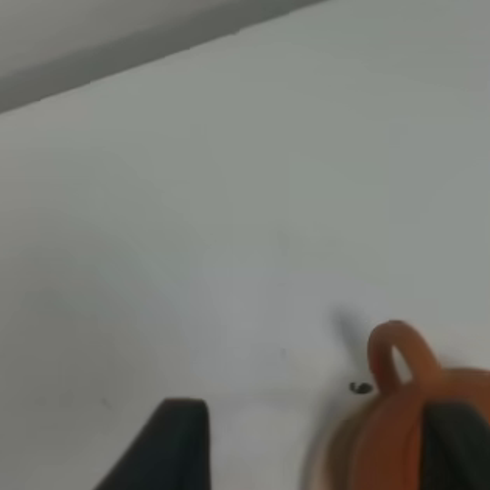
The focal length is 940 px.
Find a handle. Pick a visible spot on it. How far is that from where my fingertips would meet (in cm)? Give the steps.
Where the fingertips would meet: at (323, 434), depth ≈ 12.4 cm
Handle: at (394, 335), depth ≈ 41.4 cm
Ahead = object depth - fingertip depth = 41.4 - 12.4 = 29.0 cm
Right of the fingertips ≈ 3.9 cm
Down from the fingertips ≈ 2.7 cm
Straight-line distance = √(ahead² + right² + down²) = √(29.0² + 3.9² + 2.7²) = 29.4 cm
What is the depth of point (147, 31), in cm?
57.5
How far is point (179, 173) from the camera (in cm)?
45.2
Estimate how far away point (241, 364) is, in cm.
40.1
